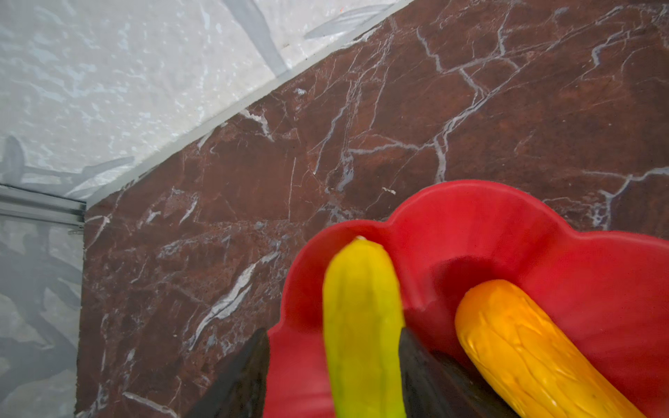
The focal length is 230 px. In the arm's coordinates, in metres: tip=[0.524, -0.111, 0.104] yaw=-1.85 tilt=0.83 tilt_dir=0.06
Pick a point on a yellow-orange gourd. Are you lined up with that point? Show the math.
Yellow-orange gourd: pixel (523, 354)
Where the gripper would land if lowered vertically: (348, 332)
Offset right in the image ≈ 0.077 m
Offset up in the image ≈ -0.009 m
Image right, in the arm's axes = (cos(yaw), sin(yaw)) = (cos(-1.85), sin(-1.85)) = (-0.276, -0.961)
Image up, in the arm's axes = (-sin(yaw), cos(yaw)) = (0.961, -0.276)
Move = offset right * image right + offset up * image up = 0.077 * (-0.276, -0.961) + (-0.009) * (0.961, -0.276) = (-0.030, -0.072) m
Target = tip + move = (0.524, -0.111) + (-0.030, -0.072) = (0.494, -0.183) m
Length of the move = sqrt((-0.030)^2 + (-0.072)^2) = 0.078 m
Lined up (within 0.02 m)? 0.078 >= 0.02, so no
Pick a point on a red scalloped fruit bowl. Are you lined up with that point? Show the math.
Red scalloped fruit bowl: pixel (472, 231)
Where the gripper would land if lowered vertically: (348, 332)
Offset right in the image ≈ 0.067 m
Offset up in the image ≈ 0.048 m
Image right, in the arm's axes = (cos(yaw), sin(yaw)) = (cos(-1.85), sin(-1.85)) = (-0.276, -0.961)
Image up, in the arm's axes = (-sin(yaw), cos(yaw)) = (0.961, -0.276)
Move = offset right * image right + offset up * image up = 0.067 * (-0.276, -0.961) + 0.048 * (0.961, -0.276) = (0.028, -0.078) m
Target = tip + move = (0.524, -0.111) + (0.028, -0.078) = (0.552, -0.189) m
Length of the move = sqrt(0.028^2 + (-0.078)^2) = 0.083 m
Lined up (within 0.02 m)? 0.083 >= 0.02, so no
